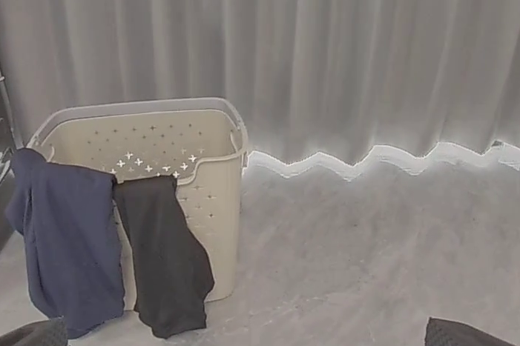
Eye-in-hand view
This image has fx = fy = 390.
### Swinging the camera left or right: which one points it more at the black garment at column 169, row 258?
Left

### If arms enter from the left and right edges of the photo and the nearer arm always does the grasp, should the left arm take the blue garment at column 60, row 207?
Yes

